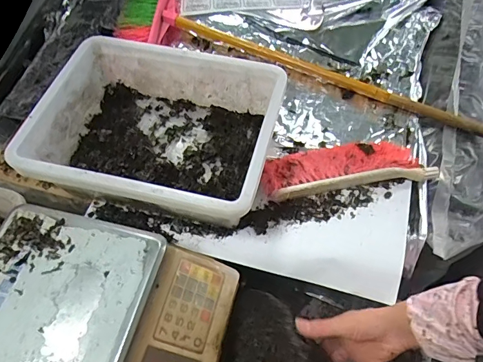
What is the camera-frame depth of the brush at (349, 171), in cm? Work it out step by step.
Opposite edges: (263, 191), (438, 167)
Real size across the view ≈ 30.0 cm
Size in pixels = √((438 − 263)² + (191 − 167)²) = 177 px
Focal length ≈ 400 px
Distance from the camera = focal length × real size ÷ size in pixels = 400 × 30.0 ÷ 177 = 67.8 cm
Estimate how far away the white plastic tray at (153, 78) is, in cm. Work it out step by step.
Opposite edges: (21, 123), (261, 179)
Real size across the view ≈ 41.2 cm
Size in pixels = √((261 − 21)² + (179 − 123)²) = 246 px
Distance from the camera = focal length × real size ÷ size in pixels = 400 × 41.2 ÷ 246 = 67.0 cm
